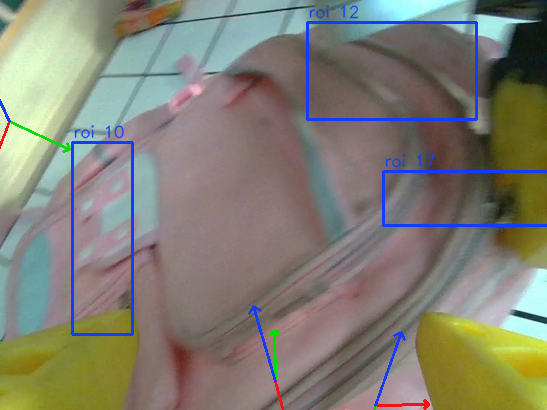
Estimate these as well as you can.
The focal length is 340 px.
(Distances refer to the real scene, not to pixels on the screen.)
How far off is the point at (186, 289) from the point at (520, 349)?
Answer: 0.166 m
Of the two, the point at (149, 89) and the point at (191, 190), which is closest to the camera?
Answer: the point at (191, 190)
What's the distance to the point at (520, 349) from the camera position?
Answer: 0.071 m
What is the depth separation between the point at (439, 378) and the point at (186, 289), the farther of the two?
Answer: 0.116 m
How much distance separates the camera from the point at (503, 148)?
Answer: 0.118 m
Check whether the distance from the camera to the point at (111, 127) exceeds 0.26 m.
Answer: yes
